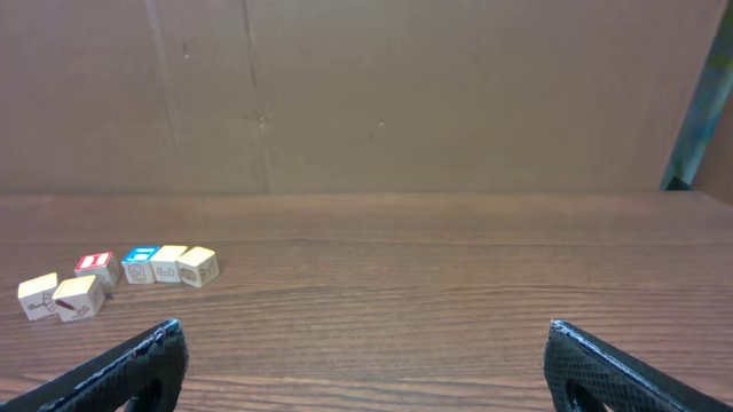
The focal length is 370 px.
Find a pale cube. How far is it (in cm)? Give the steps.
Location: (97, 263)
Edge pixels: (82, 257), (118, 276)
Size in pixels = √((118 - 82)² + (276 - 257)²) = 41 px
Actual size ≈ 4.3 cm
Depth = focal length × actual size / size in pixels = 370 × 4.3 / 41 = 38.8 cm
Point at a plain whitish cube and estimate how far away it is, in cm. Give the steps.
Location: (164, 259)
Edge pixels: (163, 282), (170, 245)
Size in pixels = √((170 - 163)² + (282 - 245)²) = 38 px
Actual size ≈ 4.2 cm
Depth = focal length × actual size / size in pixels = 370 × 4.2 / 38 = 40.9 cm
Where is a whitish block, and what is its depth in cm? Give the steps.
Location: (37, 290)
Edge pixels: (35, 278), (46, 315)
Size in pixels = √((46 - 35)² + (315 - 278)²) = 39 px
Actual size ≈ 4.0 cm
Depth = focal length × actual size / size in pixels = 370 × 4.0 / 39 = 37.9 cm
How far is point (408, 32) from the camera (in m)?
0.524
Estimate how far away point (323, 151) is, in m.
0.609
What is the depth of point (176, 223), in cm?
55.0
